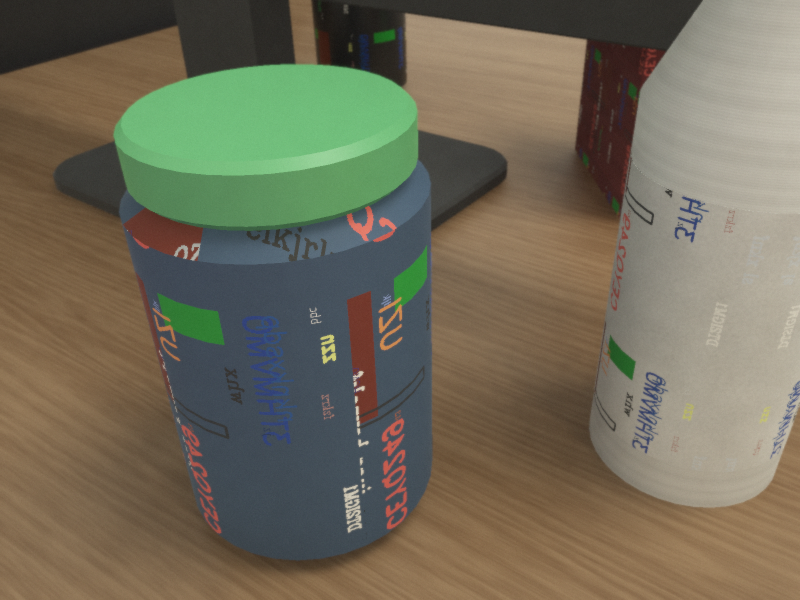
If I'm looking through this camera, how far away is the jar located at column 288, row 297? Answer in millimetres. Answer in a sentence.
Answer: From where the picture was taken, the jar located at column 288, row 297 is about 153 millimeters away.
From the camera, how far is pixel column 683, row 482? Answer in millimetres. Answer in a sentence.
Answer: The distance from the camera to pixel column 683, row 482 is 215 millimeters.
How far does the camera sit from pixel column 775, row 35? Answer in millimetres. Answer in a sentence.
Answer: In camera coordinates, pixel column 775, row 35 has a depth of 155 millimeters.
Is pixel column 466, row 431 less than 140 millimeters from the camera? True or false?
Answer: False.
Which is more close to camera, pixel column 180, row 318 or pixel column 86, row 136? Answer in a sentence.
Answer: Comparing how far pixel column 180, row 318 and pixel column 86, row 136 are from the camera, the nearer is pixel column 180, row 318.
